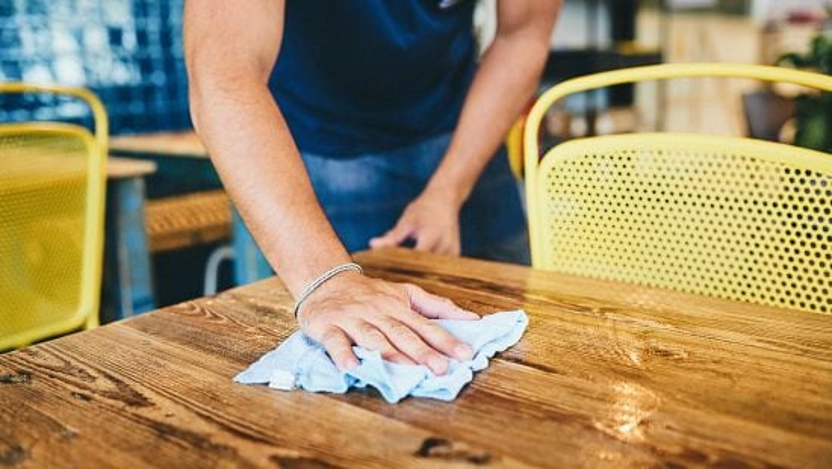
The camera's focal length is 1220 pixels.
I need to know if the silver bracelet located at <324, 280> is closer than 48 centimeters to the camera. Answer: nope
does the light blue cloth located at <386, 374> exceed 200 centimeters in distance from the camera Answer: nope
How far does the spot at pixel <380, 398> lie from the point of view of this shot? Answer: 102.6 centimeters
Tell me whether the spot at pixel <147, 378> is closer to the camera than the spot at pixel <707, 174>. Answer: yep
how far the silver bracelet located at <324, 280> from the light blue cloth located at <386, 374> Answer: 19.3 centimeters
